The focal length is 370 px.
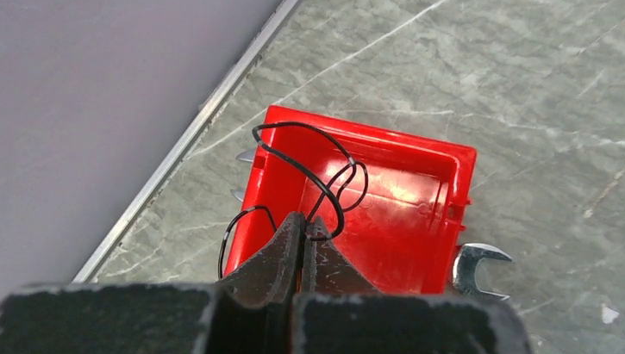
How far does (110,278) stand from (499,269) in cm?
31.6

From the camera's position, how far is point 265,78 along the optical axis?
32.4 centimetres

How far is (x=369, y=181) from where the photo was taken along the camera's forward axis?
281 mm

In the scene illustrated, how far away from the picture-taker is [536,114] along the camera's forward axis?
27.1 cm

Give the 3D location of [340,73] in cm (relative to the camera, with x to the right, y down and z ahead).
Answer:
(2.4, -8.6, 31.0)

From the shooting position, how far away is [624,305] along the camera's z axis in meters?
0.240

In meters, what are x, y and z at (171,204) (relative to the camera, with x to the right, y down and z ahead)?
(-0.121, 0.024, 0.324)

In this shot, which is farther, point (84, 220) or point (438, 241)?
point (84, 220)

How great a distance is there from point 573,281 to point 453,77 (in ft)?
0.559

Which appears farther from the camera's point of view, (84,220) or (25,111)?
(84,220)

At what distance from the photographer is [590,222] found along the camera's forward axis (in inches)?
9.92

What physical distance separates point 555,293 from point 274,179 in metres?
0.208

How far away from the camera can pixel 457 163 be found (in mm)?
192

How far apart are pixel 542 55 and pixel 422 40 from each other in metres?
0.091

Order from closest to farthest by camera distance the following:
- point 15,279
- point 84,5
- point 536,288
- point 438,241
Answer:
1. point 438,241
2. point 84,5
3. point 536,288
4. point 15,279

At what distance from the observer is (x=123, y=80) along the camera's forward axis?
0.927ft

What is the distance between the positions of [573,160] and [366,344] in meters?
0.295

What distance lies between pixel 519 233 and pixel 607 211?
6.1 centimetres

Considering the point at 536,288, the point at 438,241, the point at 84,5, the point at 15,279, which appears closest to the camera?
the point at 438,241

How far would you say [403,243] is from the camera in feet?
0.885

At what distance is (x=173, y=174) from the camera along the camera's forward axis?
33.3cm

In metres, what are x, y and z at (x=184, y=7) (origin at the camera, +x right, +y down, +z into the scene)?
(-0.098, -0.130, 0.287)

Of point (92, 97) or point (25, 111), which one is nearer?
point (25, 111)
